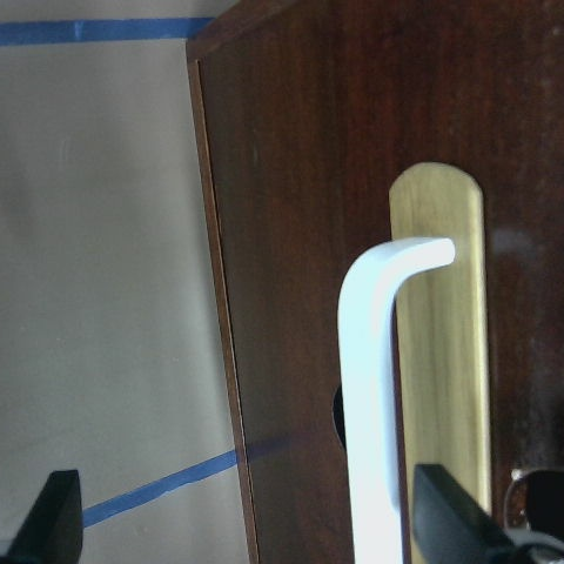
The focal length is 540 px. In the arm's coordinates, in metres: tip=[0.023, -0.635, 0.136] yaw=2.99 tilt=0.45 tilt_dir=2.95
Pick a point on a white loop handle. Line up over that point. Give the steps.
White loop handle: at (373, 400)
Going straight down, the gripper lands at: (109, 365)
Offset right in the image ~ 0.029 m
Offset up in the image ~ 0.026 m (measured parallel to the ground, though from here the point appears below the landing spot)
Image right, in the arm's axes = (cos(yaw), sin(yaw)) = (cos(2.99), sin(2.99)) = (-0.989, 0.151)
Image up, in the arm's axes = (-sin(yaw), cos(yaw)) = (-0.151, -0.989)
Move = offset right * image right + offset up * image up = 0.029 * (-0.989, 0.151) + 0.026 * (-0.151, -0.989) = (-0.033, -0.021) m
New position = tip + move = (0.023, -0.635) + (-0.033, -0.021) = (-0.010, -0.656) m
Length of the move = sqrt((-0.033)**2 + (-0.021)**2) = 0.039 m
Lined up before the move (within 0.02 m)? 0.039 >= 0.02, so no
